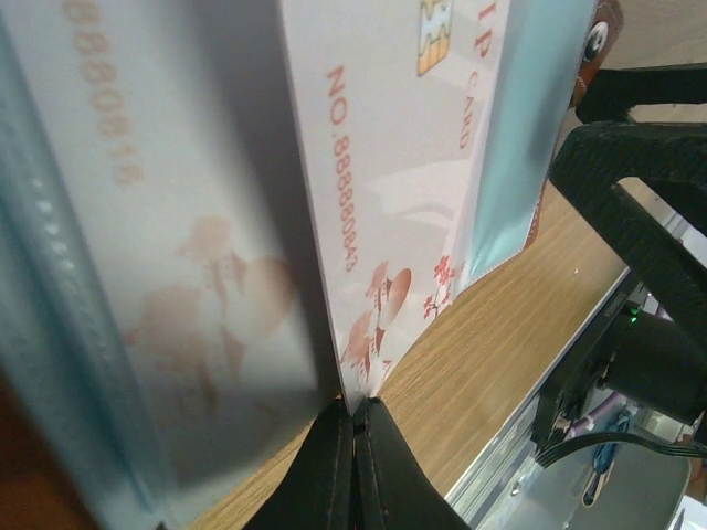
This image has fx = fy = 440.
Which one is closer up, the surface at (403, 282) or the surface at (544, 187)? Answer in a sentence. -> The surface at (403, 282) sits closer.
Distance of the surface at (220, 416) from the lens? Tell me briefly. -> Approximately 2.7 in.
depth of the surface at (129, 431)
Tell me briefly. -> About 2.3 in.
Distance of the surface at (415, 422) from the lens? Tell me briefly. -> 5.6 in from the camera.
